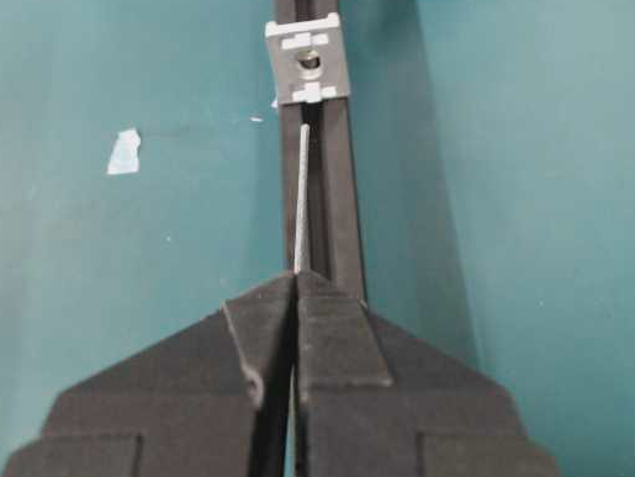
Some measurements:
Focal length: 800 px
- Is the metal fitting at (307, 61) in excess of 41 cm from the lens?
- no
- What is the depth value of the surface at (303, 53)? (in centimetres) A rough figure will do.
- 21 cm
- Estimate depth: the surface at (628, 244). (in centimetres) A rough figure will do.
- 23 cm
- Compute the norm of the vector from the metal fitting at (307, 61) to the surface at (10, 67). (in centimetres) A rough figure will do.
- 15 cm
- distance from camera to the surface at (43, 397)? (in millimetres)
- 232 mm
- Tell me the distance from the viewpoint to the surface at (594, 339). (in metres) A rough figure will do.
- 0.22 m
